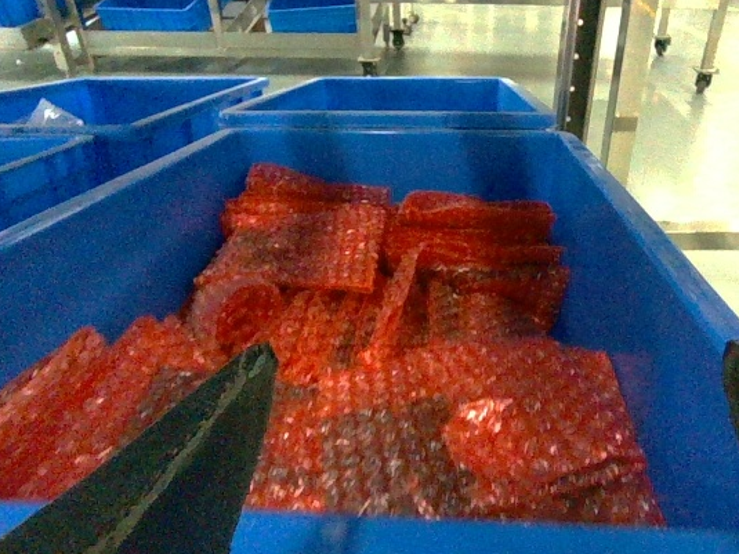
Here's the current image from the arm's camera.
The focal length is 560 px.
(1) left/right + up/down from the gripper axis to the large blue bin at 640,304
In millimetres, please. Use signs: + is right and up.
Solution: +91, -105
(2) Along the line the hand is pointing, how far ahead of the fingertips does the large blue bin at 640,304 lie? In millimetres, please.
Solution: 160
